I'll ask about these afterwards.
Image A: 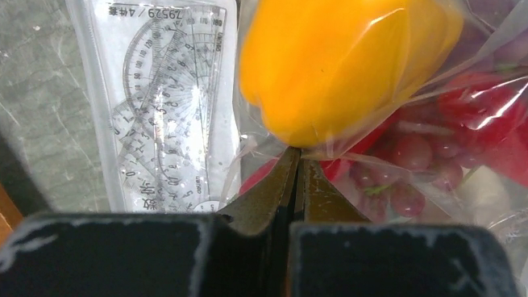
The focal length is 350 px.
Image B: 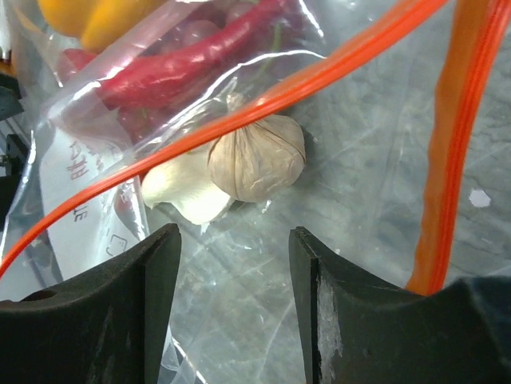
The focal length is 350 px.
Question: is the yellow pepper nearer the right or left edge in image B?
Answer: Left

